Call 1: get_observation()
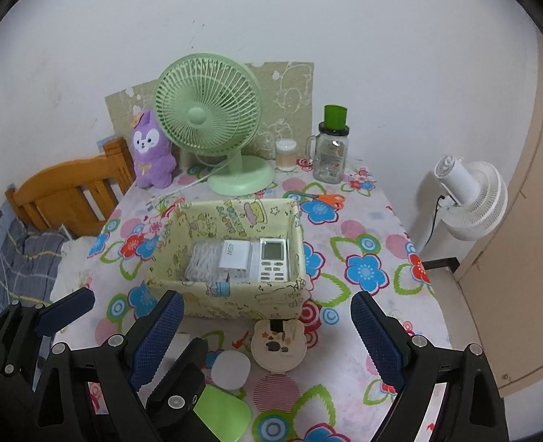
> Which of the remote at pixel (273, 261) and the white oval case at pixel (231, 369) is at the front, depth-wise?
The white oval case
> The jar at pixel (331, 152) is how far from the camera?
48.4 centimeters
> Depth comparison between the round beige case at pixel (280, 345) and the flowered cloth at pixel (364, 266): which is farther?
The flowered cloth
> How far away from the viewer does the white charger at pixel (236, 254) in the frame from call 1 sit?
34.7 centimeters
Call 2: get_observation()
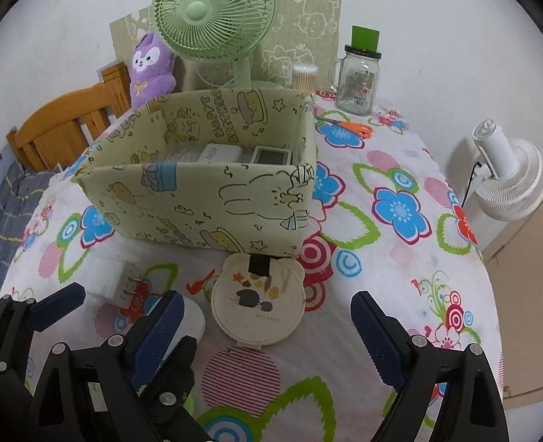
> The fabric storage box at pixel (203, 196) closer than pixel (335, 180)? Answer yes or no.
Yes
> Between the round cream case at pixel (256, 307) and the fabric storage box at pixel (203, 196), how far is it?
9.0 centimeters
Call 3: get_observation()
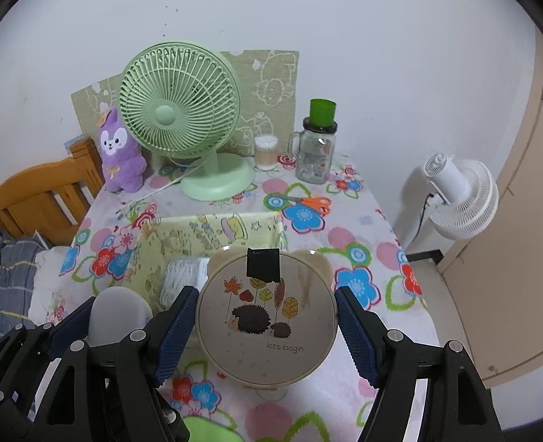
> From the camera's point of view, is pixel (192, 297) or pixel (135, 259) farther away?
Pixel (135, 259)
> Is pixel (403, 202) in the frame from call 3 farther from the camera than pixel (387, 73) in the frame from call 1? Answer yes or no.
Yes
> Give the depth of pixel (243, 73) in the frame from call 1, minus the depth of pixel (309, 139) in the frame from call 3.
-12.3 centimeters
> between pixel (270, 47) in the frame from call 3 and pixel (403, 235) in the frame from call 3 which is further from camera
Pixel (403, 235) in the frame from call 3
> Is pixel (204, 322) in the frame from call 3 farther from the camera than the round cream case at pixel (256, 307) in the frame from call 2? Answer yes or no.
No
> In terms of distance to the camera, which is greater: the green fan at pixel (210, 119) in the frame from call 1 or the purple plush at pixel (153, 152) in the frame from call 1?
The purple plush
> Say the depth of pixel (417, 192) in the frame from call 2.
25.5 centimeters
